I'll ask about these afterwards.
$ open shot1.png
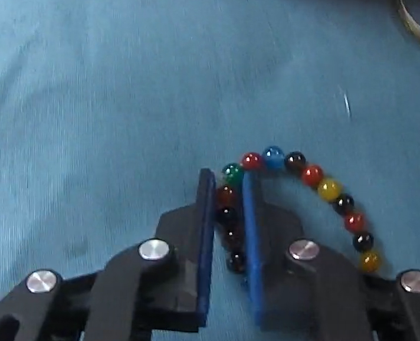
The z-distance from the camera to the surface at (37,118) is 0.130 m.
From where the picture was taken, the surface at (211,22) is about 0.146 m away.
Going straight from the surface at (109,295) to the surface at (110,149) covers 0.068 m.
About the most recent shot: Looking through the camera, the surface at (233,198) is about 0.125 m away.
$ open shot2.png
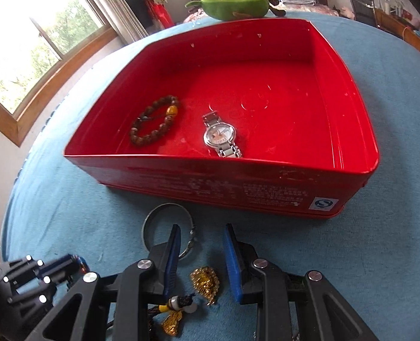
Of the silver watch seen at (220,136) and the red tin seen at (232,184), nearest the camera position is the red tin.
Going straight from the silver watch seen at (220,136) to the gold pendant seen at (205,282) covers 0.126 m.
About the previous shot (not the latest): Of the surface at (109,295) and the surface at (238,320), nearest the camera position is the surface at (109,295).
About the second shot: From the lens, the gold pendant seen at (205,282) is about 0.113 m away.
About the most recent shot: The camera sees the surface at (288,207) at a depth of 0.107 m.
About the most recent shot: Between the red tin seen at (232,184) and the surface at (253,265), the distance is 0.044 m.
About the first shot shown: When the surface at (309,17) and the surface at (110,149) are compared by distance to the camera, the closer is the surface at (110,149).
